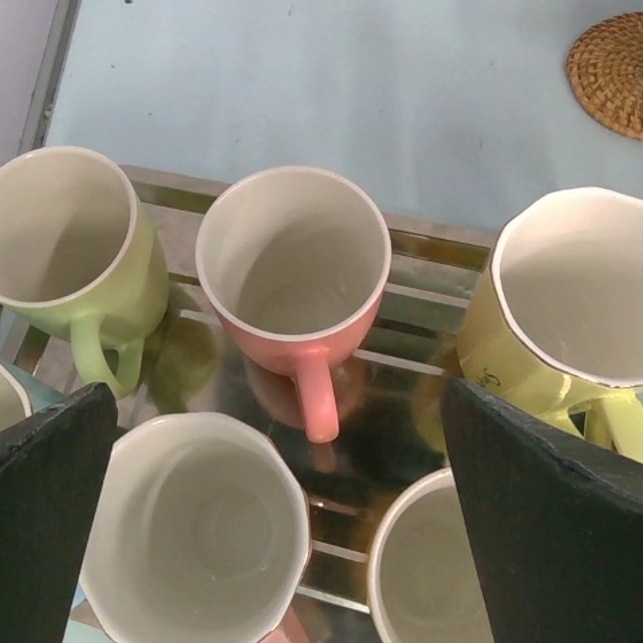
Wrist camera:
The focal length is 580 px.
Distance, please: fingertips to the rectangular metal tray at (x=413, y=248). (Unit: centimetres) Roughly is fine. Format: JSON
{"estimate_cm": 22}
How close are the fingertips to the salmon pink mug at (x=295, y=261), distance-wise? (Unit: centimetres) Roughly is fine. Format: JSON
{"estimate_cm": 17}
